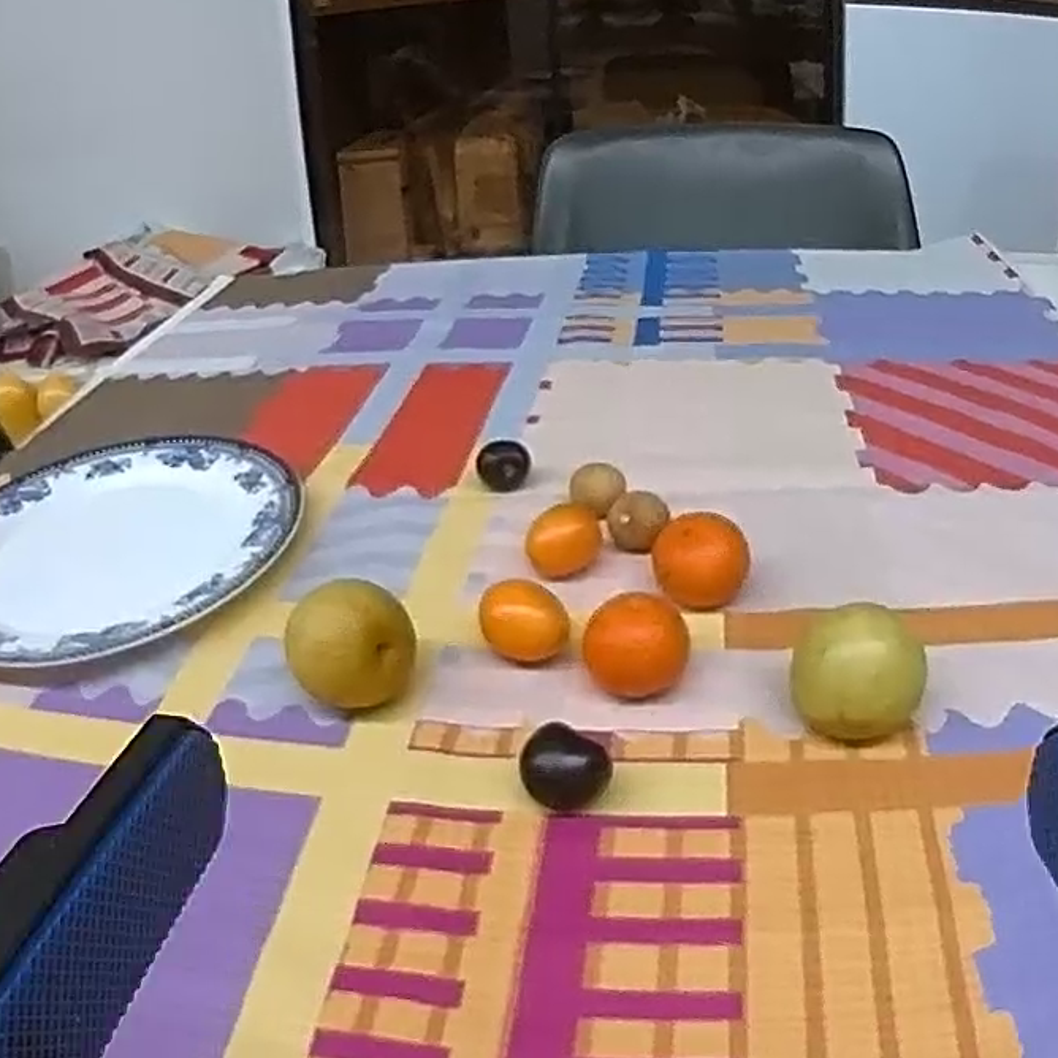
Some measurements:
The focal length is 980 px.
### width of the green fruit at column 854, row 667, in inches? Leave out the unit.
2

